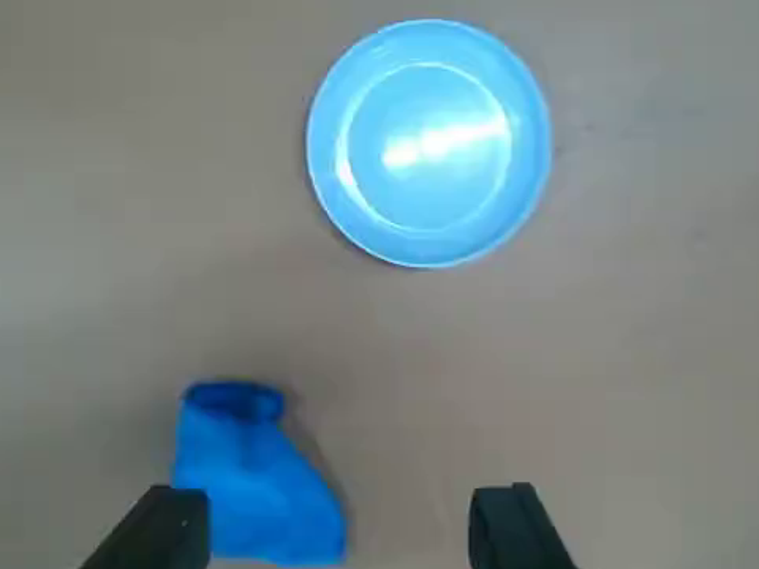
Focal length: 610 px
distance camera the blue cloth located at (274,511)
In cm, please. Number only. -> 54.0
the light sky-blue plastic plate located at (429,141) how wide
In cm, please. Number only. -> 20.1
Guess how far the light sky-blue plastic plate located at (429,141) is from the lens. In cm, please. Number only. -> 51.6
